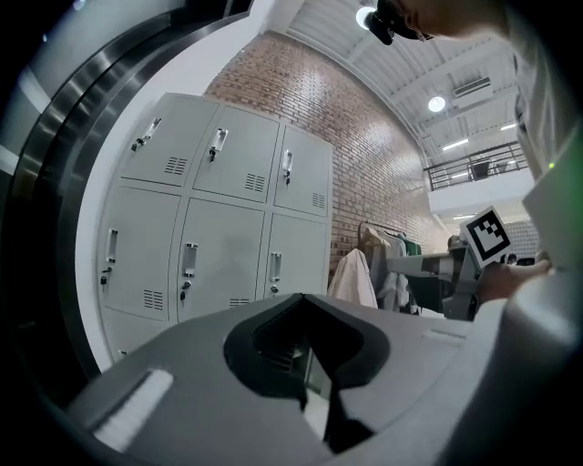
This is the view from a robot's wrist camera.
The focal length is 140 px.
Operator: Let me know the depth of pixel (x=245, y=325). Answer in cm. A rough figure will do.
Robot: 6 centimeters
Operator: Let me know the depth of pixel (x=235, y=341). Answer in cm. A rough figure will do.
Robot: 5 centimeters
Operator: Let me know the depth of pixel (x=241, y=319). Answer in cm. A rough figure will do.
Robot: 7 centimeters
